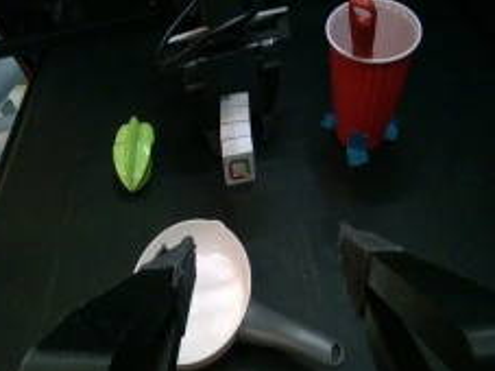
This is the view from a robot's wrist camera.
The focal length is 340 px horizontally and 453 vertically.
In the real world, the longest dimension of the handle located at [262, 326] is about 79 mm.
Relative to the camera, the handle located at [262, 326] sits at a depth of 282 mm.
